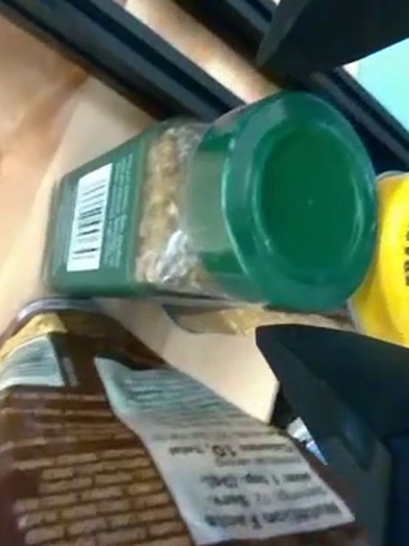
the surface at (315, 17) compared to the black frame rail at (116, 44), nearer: surface at (315, 17)
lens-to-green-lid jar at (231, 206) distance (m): 0.091
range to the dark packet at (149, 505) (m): 0.086
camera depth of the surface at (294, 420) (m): 0.240
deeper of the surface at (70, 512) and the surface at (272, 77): surface at (272, 77)
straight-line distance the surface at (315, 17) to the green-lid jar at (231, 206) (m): 0.037
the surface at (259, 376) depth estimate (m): 0.235
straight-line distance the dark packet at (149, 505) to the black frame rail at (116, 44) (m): 0.154
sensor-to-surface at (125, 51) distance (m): 0.175
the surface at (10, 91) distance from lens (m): 0.166
